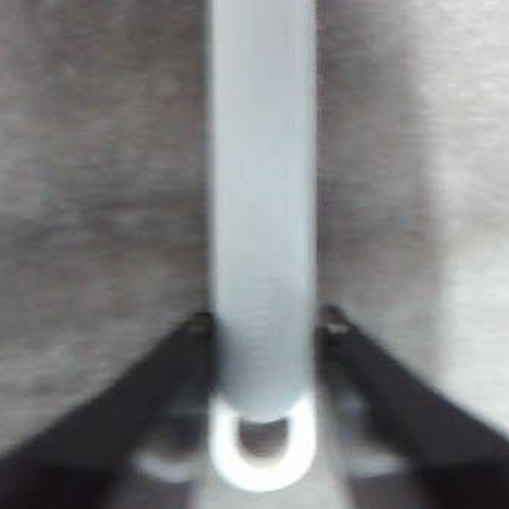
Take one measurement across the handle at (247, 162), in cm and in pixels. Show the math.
Real size ≈ 1.9 cm
Edge pixels: (208, 162), (315, 162)
Size in the image = 315 − 208 = 107 px
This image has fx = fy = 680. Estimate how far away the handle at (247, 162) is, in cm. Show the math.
Distance = focal length × real size / size in the image = 680 × 1.9 / 107 = 12.1 cm
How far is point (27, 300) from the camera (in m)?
0.126
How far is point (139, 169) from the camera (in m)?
0.133
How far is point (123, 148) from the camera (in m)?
0.132
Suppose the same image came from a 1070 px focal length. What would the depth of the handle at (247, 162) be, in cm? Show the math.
Distance = focal length × real size / size in the image = 1070 × 1.9 / 107 = 19.0 cm
